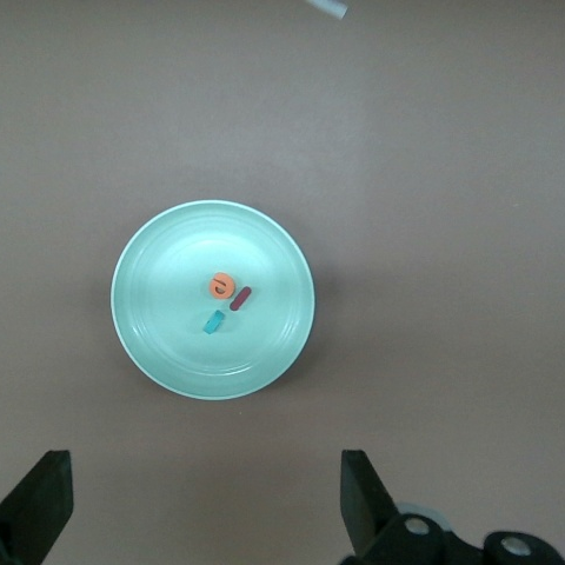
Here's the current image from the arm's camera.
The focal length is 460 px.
Measured along the approach axis, the fingertips are short of the green plate at x=164, y=305 by 12 inches.
To reach the green plate at x=164, y=305, the hand has to go left.
